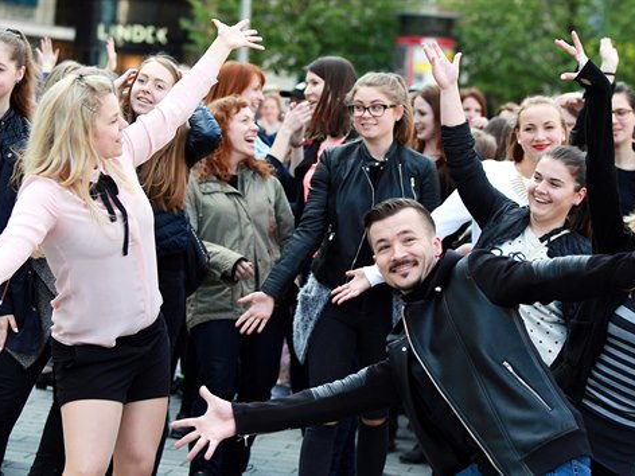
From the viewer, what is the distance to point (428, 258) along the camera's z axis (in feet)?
15.5

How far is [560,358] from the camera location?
5622 mm

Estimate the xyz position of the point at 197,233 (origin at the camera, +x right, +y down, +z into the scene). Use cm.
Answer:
(-64, -2, 733)

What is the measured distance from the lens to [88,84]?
16.8 feet

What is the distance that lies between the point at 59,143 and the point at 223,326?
2.32 m

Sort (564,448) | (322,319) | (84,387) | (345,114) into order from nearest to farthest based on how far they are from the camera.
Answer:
1. (564,448)
2. (84,387)
3. (322,319)
4. (345,114)

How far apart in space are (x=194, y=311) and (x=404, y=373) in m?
2.83

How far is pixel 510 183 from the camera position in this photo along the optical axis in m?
6.81

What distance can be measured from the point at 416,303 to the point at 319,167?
2389 mm

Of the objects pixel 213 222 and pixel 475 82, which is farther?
pixel 475 82

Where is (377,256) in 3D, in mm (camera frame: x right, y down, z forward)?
(209, 63, 4821)

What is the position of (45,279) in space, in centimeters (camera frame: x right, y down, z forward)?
(-122, 18, 623)

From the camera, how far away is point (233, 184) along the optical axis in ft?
24.8

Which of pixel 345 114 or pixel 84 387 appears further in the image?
pixel 345 114

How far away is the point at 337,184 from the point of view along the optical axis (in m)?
6.86

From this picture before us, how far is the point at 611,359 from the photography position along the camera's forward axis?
545cm

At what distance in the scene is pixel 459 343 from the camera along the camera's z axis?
4.40m

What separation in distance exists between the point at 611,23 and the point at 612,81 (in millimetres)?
29325

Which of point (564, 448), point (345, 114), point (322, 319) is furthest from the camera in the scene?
point (345, 114)

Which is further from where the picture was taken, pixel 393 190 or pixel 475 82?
pixel 475 82

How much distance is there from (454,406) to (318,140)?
13.1 feet

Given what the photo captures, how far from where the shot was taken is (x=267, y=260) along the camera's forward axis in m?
7.52

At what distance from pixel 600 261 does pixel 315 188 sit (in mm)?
2888
